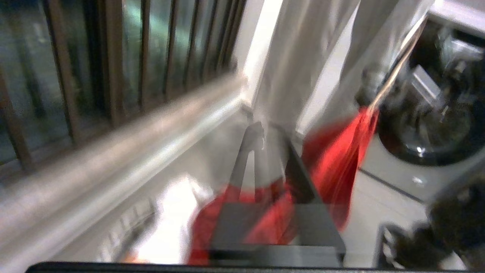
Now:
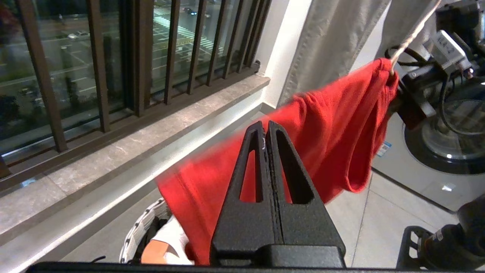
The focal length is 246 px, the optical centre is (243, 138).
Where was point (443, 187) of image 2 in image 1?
[415, 179]
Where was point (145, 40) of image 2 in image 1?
[114, 42]
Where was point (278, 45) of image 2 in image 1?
[255, 43]
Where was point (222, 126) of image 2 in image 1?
[200, 124]
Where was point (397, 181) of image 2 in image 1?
[373, 174]
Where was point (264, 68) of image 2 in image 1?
[242, 66]
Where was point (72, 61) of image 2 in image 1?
[33, 68]
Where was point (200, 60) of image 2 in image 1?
[176, 59]
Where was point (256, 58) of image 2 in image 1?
[233, 56]
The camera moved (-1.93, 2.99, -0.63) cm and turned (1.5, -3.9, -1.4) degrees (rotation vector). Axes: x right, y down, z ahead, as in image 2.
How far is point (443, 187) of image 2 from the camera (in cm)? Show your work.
In image 1: (415, 179)
Lens distortion: small
Corrected for the turn = (415, 179) rotated by (-1.5, 3.9, 1.4) degrees = (441, 193)
Disparity in y = 193 - 187 = 6 px, too small to triangulate
Estimated depth ≈ 138.7 cm
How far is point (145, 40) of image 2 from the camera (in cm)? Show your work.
In image 1: (114, 42)
Lens distortion: small
Corrected for the turn = (114, 42) rotated by (-1.5, 3.9, 1.4) degrees = (138, 49)
Disparity in y = 49 - 40 = 9 px, too small to triangulate
Estimated depth ≈ 74.9 cm
